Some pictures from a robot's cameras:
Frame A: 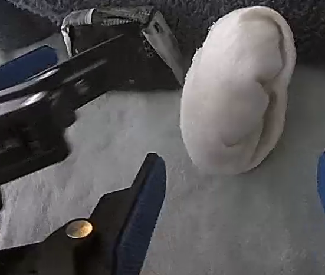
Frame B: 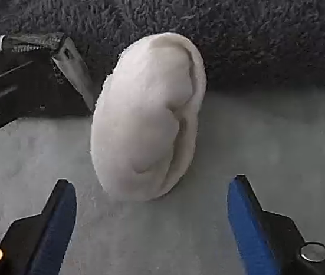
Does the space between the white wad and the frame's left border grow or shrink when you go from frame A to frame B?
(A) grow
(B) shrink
B

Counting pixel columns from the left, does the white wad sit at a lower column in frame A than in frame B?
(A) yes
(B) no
B

